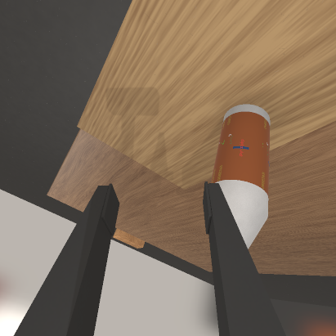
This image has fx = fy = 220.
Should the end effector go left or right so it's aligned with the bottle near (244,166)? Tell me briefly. Measured against the claw, the bottle near (244,166) lies right.
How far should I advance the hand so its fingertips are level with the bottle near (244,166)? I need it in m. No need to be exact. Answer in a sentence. Along where the gripper points, the separation between its tips and the bottle near (244,166) is 0.10 m.
